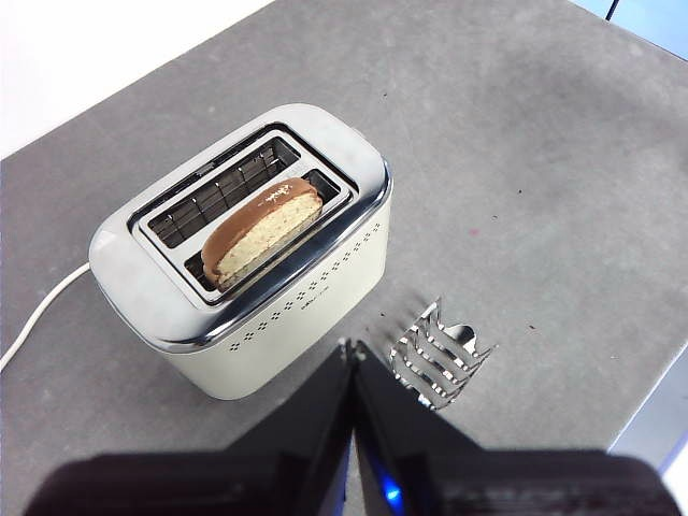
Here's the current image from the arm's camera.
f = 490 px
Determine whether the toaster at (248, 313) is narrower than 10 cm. No.
